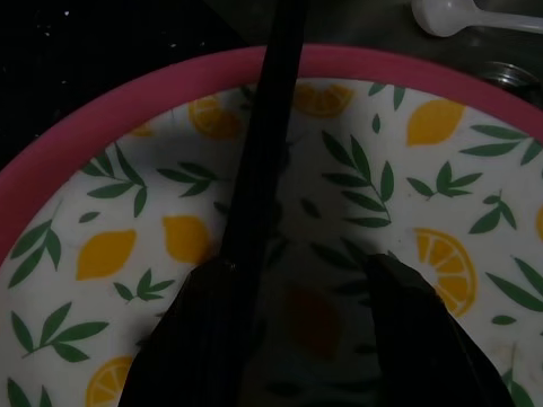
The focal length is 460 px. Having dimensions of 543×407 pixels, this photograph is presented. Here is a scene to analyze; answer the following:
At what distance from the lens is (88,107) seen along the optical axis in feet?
0.454

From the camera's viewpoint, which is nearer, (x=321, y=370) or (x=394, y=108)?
(x=321, y=370)

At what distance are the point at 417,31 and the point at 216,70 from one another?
382 millimetres

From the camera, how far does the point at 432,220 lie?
13.4 cm

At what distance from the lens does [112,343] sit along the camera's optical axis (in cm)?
12.0

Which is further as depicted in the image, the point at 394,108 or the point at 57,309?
the point at 394,108

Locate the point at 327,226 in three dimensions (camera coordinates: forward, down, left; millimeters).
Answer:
(135, 7, -17)

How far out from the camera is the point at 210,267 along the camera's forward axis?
0.327 ft

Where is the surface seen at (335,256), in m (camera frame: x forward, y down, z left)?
(0.131, 0.015, -0.019)

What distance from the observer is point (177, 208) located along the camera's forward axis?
137 millimetres

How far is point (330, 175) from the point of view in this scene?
14.1 cm

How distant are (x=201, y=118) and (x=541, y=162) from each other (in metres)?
0.103

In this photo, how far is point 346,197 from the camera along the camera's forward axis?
13.8 centimetres

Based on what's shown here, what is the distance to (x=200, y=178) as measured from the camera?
0.140m

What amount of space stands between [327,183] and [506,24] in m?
0.432

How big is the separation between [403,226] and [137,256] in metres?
0.079

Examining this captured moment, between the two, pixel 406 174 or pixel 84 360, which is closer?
pixel 84 360

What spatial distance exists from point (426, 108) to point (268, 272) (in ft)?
0.235

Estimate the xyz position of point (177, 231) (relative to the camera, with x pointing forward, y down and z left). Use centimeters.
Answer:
(13.4, 0.8, 2.8)

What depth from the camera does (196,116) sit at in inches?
5.66

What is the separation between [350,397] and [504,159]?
0.273 ft
